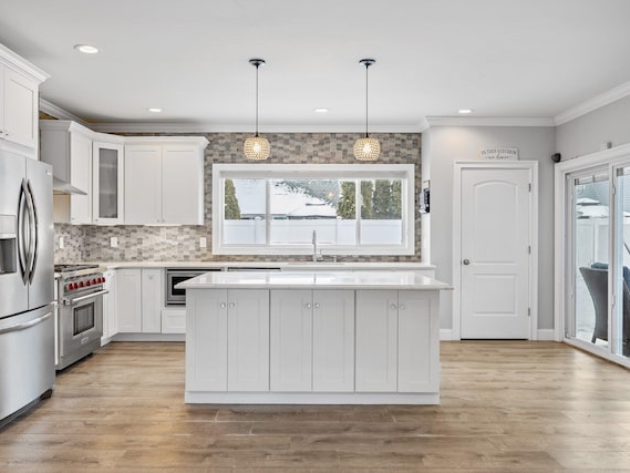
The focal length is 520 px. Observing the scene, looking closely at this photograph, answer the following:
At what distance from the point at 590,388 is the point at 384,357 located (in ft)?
6.13

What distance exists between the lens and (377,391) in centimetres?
377

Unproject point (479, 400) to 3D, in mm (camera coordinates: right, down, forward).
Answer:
(1234, 1227, 3947)

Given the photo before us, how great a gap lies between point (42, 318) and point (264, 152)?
6.72 ft

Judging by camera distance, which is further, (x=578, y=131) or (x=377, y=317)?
(x=578, y=131)

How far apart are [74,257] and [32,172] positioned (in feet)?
9.13

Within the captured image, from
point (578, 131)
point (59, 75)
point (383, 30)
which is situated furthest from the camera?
point (578, 131)

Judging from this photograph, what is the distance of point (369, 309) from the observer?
3774mm

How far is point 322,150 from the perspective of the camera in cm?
668

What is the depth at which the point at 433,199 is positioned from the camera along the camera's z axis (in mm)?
6242

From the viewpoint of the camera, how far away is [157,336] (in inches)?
239

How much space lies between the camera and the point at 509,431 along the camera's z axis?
10.9ft

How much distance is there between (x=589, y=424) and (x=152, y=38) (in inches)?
156

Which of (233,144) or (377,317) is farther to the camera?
(233,144)

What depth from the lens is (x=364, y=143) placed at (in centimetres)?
423

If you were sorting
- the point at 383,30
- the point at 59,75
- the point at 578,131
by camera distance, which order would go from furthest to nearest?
the point at 578,131, the point at 59,75, the point at 383,30

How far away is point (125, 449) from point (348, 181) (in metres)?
4.51

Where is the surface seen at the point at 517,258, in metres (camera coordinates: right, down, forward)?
(2.40, 0.26, 6.27)

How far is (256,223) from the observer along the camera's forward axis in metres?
6.74

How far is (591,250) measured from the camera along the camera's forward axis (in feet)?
18.7

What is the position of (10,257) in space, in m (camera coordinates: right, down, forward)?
(-1.97, 0.14, 3.32)

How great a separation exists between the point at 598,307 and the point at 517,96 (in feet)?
7.74
